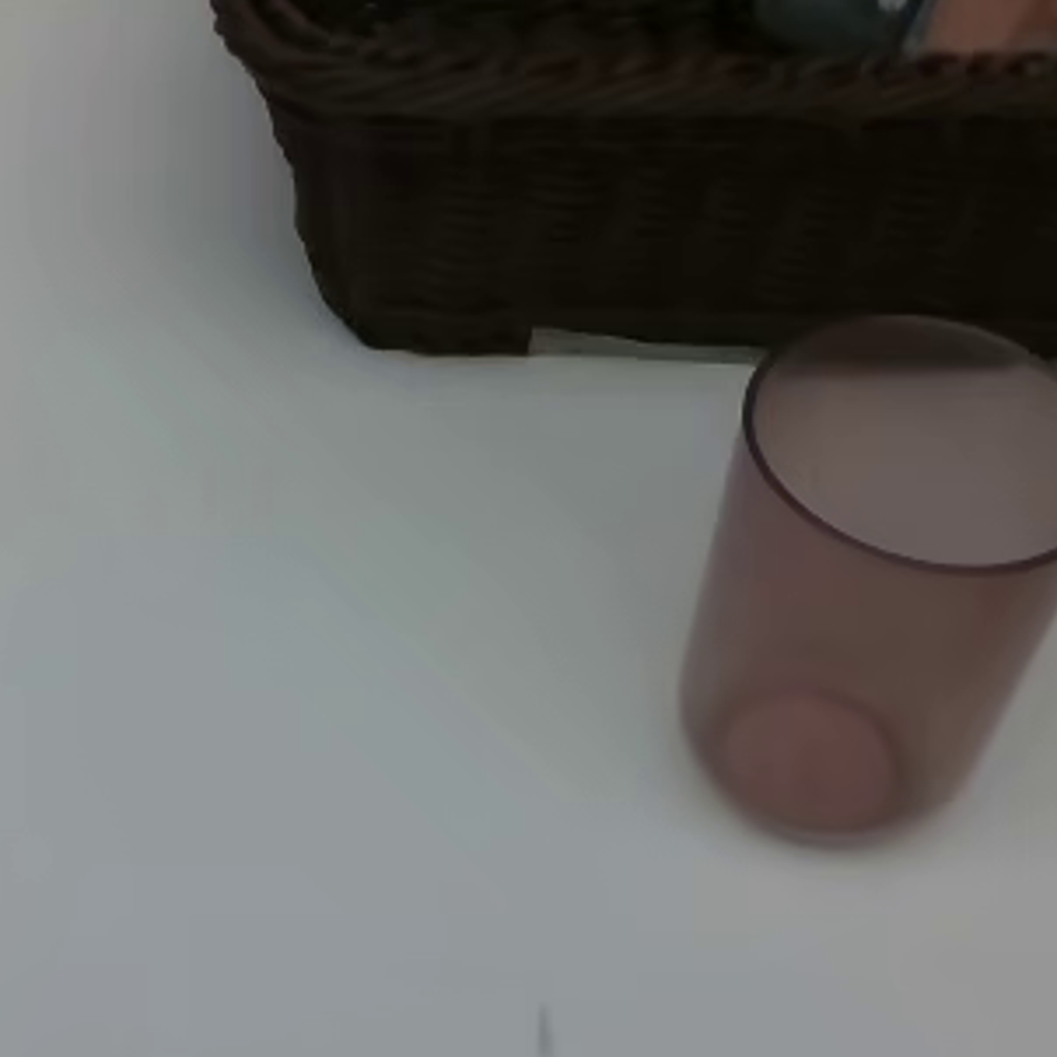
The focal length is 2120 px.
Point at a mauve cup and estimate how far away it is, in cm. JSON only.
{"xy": [918, 502], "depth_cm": 42.5}
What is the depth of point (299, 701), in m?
0.465
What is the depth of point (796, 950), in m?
0.429
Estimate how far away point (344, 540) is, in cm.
49.7
